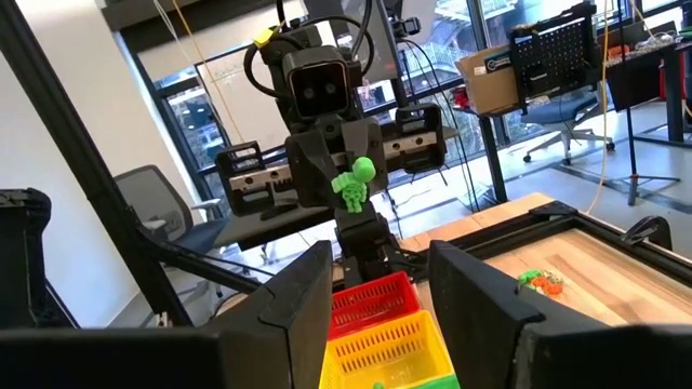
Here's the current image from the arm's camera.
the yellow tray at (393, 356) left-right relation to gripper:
right
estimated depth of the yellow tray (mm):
468
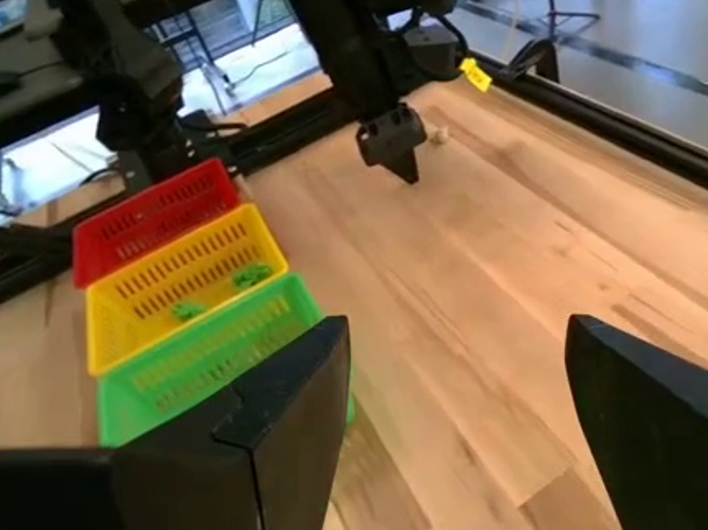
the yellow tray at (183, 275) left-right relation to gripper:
left
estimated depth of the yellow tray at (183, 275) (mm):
467
